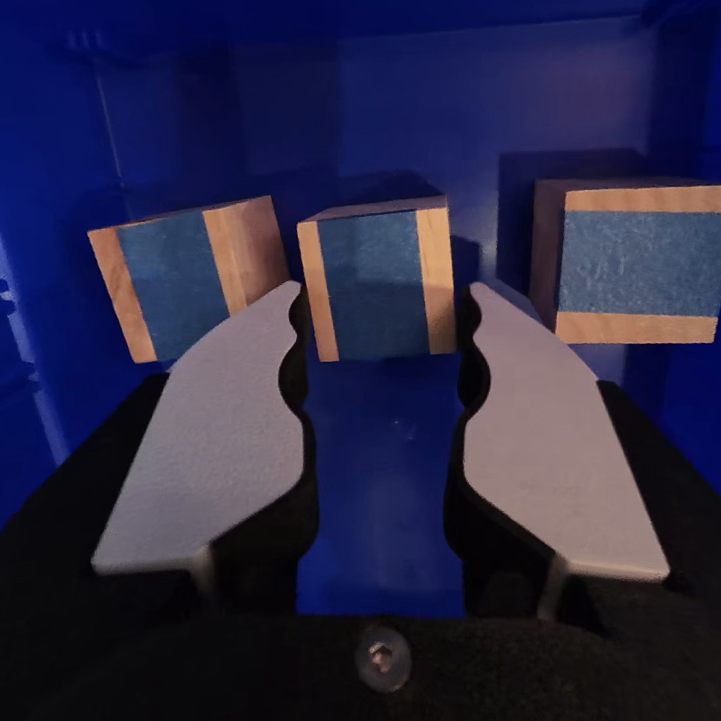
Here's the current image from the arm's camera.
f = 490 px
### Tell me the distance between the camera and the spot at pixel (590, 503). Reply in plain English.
Maybe 7.0 cm.

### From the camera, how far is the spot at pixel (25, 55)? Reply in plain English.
About 12.6 cm from the camera.

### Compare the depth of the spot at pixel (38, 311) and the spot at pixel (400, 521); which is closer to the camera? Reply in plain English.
It looks like the spot at pixel (38, 311) is nearer.

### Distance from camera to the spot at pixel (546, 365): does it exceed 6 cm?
yes

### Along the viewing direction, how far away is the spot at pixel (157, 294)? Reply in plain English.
It's roughly 13.5 cm from the lens.

